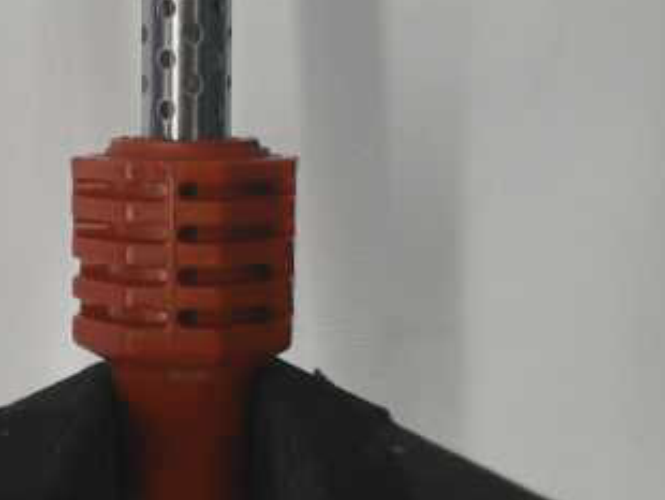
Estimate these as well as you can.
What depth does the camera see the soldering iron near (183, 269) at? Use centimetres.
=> About 14.7 cm from the camera.
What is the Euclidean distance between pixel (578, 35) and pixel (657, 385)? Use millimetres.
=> The distance is about 60 mm.
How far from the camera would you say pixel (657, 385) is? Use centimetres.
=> Depth: 23.3 cm.
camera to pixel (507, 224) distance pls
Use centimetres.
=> Somewhere near 21.7 cm.
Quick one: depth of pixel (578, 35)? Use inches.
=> About 8.3 in from the camera.
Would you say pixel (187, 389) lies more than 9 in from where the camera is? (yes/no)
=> no
